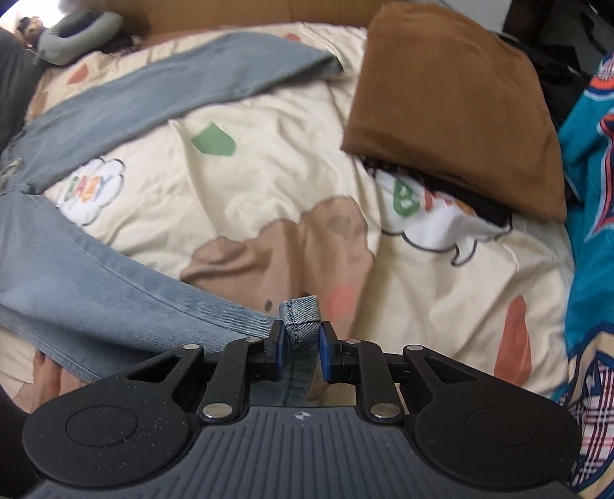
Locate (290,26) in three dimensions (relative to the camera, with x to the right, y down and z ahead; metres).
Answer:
(-0.026, -0.493, 0.436)

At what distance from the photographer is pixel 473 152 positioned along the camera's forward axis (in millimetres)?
234

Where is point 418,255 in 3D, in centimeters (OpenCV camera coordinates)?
(11.4, -0.8, 26.2)

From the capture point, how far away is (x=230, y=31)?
468mm

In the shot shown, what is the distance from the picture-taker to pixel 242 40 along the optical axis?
42.5cm

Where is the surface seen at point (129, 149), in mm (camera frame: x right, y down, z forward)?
(-274, -181, 361)

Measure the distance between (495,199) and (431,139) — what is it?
9.5cm

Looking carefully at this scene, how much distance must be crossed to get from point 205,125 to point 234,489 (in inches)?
16.27

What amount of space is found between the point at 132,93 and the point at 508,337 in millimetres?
699

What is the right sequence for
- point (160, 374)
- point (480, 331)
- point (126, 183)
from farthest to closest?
point (126, 183) → point (480, 331) → point (160, 374)

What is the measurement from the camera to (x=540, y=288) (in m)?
0.23

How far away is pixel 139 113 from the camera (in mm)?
381

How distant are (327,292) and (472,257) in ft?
0.51

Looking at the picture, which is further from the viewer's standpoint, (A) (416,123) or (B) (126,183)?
(B) (126,183)

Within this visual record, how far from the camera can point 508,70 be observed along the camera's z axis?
237mm

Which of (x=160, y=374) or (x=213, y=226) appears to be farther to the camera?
(x=213, y=226)

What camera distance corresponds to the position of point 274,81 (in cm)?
35.8

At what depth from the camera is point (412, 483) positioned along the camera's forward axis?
0.04 metres

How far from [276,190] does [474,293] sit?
22.8 centimetres

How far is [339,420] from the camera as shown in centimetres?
5.6

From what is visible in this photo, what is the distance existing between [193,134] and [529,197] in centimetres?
42.8

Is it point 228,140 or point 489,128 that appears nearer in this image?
point 489,128

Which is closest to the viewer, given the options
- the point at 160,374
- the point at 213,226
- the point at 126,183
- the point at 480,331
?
the point at 160,374
